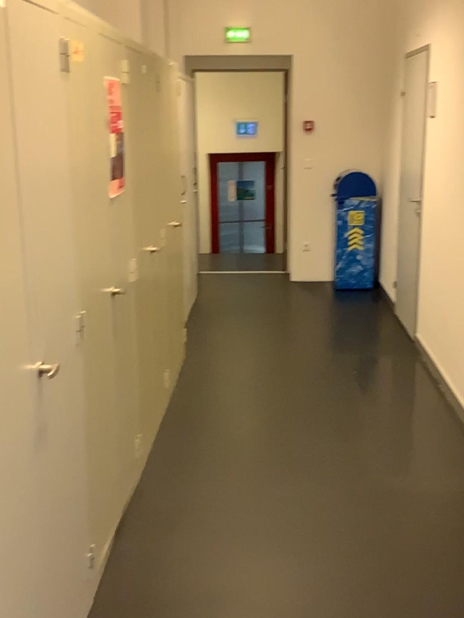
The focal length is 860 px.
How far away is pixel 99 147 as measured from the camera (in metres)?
3.01

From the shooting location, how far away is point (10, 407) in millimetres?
2002

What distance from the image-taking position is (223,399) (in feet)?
16.0

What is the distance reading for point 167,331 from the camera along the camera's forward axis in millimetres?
5005

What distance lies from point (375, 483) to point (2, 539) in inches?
84.9

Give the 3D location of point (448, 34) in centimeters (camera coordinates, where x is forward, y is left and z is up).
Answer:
(481, -122, 154)

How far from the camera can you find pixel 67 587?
2.55 m

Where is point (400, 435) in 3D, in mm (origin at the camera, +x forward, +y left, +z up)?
(4288, -850, -642)

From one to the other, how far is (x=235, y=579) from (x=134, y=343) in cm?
126

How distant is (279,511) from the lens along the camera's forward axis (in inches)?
138

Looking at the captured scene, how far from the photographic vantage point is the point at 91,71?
9.43 feet

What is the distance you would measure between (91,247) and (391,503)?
1.67 m

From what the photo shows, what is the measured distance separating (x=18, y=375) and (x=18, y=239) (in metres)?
0.33

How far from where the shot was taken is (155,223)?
4.47 m

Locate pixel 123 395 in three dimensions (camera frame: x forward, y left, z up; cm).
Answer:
(353, 45, -36)

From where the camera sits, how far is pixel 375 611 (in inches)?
109
